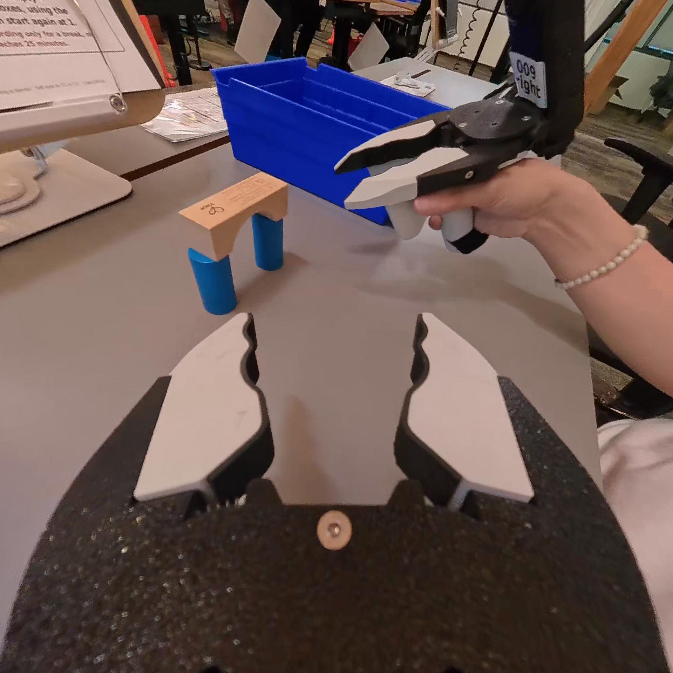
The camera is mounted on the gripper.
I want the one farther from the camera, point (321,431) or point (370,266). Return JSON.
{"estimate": "point (370,266)"}

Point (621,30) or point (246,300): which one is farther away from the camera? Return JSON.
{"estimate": "point (621,30)"}

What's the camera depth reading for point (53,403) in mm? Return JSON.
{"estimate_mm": 194}

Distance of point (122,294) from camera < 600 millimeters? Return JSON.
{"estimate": true}

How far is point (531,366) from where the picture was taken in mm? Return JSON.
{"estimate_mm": 278}

